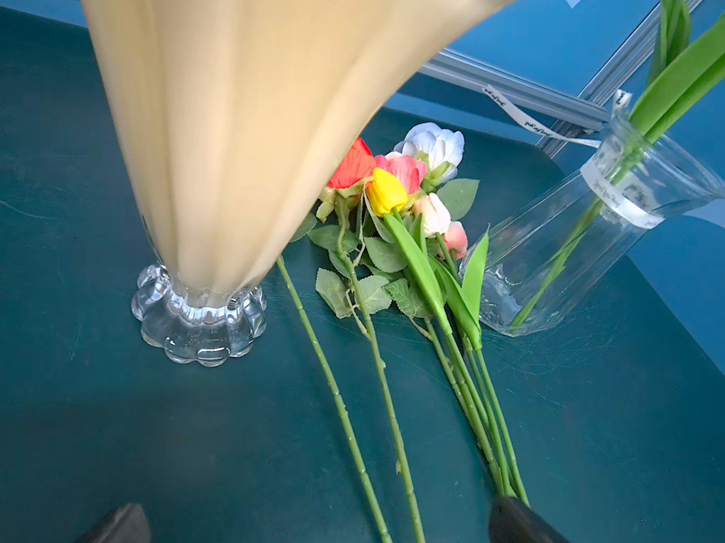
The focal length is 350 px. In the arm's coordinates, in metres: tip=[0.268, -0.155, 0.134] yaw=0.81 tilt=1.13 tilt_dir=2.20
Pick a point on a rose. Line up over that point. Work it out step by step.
Rose: at (429, 207)
Spot straight below the gripper: (236, 535)
Gap right in the picture ~ 0.148 m
Gap up in the picture ~ 0.259 m
Picture right, in the arm's axes = (cos(yaw), sin(yaw)) = (cos(0.81), sin(0.81)) = (0.689, 0.724)
Picture up, in the arm's axes = (-sin(yaw), cos(yaw)) = (-0.724, 0.689)
Move = gap right * picture right + gap up * picture up = 0.148 * (0.689, 0.724) + 0.259 * (-0.724, 0.689) = (-0.086, 0.286) m
Target = tip + move = (0.268, -0.155) + (-0.086, 0.286) = (0.182, 0.131) m
Length of the move = sqrt((-0.086)**2 + 0.286**2) = 0.299 m
Already lined up (within 0.02 m)? 0.299 >= 0.02, so no
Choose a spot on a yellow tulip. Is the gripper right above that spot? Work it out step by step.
Yellow tulip: at (387, 194)
Spot straight below the gripper: (236, 535)
Gap right in the picture ~ 0.096 m
Gap up in the picture ~ 0.250 m
Picture right, in the arm's axes = (cos(yaw), sin(yaw)) = (cos(0.81), sin(0.81)) = (0.689, 0.724)
Picture up, in the arm's axes = (-sin(yaw), cos(yaw)) = (-0.724, 0.689)
Move = gap right * picture right + gap up * picture up = 0.096 * (0.689, 0.724) + 0.250 * (-0.724, 0.689) = (-0.115, 0.242) m
Target = tip + move = (0.268, -0.155) + (-0.115, 0.242) = (0.153, 0.087) m
Length of the move = sqrt((-0.115)**2 + 0.242**2) = 0.268 m
Lined up (within 0.02 m)? 0.268 >= 0.02, so no
